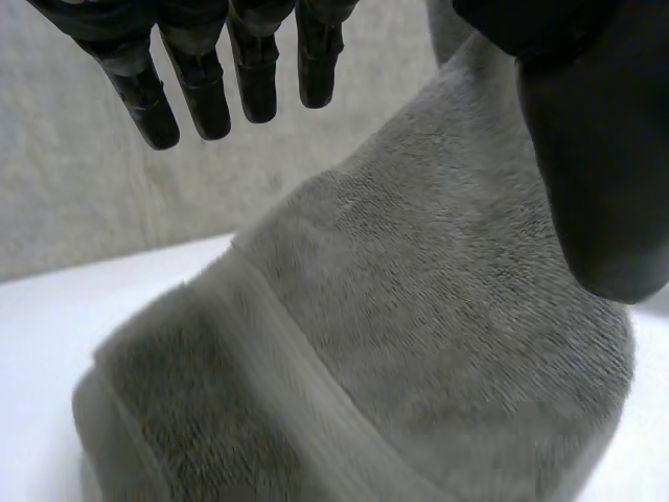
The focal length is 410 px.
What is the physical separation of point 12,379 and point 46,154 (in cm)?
34.7

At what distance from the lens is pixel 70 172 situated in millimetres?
531

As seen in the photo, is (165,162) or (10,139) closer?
(10,139)

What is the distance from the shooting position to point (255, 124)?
66.3cm

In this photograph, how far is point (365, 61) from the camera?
759 mm

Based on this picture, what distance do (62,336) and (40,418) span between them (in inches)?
4.92

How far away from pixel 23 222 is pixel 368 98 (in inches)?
23.15

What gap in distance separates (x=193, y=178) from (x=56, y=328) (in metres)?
0.323

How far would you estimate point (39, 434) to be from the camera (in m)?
0.223

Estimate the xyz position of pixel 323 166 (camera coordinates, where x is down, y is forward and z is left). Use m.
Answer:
(-0.161, 0.753, 0.022)

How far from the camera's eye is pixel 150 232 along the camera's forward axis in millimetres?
602

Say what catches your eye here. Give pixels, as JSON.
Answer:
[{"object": "cloth", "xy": [418, 314]}]

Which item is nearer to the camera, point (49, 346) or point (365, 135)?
point (49, 346)

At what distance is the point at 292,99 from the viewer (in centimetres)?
69.0

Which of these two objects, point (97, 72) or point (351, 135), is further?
point (351, 135)

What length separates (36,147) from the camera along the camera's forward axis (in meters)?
0.505

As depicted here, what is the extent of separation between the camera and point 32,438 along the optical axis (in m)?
0.220

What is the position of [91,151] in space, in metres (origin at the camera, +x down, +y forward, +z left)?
(-0.137, 0.540, 0.324)
